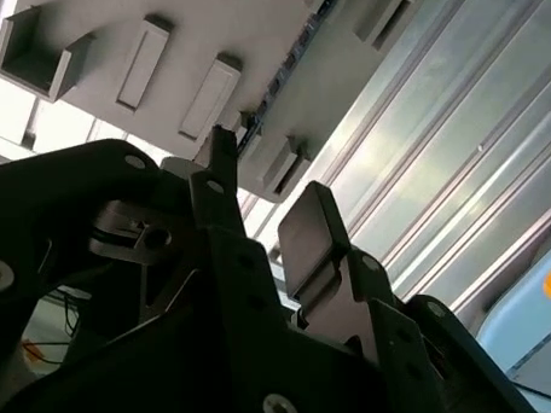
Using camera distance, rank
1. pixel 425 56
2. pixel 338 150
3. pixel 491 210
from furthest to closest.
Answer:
pixel 491 210, pixel 338 150, pixel 425 56

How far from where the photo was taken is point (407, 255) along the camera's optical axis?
1.258 feet

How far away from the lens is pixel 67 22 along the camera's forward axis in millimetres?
276

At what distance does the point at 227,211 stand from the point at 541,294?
0.326 m

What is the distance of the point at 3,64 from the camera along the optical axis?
252 millimetres

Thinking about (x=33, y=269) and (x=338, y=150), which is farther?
(x=338, y=150)

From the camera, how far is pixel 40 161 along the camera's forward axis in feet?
0.309

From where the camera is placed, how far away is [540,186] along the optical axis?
1.169 feet

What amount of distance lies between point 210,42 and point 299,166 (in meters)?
0.093

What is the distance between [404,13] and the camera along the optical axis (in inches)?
10.47

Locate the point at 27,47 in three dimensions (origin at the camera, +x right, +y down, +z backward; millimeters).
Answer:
(-149, -96, -274)

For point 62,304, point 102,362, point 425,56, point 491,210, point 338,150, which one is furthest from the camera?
point 62,304

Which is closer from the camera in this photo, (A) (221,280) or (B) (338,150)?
(A) (221,280)

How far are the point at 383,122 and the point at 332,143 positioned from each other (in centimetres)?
3.5

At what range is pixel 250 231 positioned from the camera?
36.7 centimetres

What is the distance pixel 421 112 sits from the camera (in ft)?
1.062

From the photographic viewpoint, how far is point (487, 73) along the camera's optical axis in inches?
12.30

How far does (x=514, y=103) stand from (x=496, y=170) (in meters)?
0.049

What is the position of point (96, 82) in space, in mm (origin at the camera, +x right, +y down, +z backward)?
(-114, -79, -295)

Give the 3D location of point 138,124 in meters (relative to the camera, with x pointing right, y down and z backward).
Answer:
(-0.090, -0.054, -0.310)

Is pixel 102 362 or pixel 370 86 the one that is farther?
pixel 370 86

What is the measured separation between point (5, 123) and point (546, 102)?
1.181ft
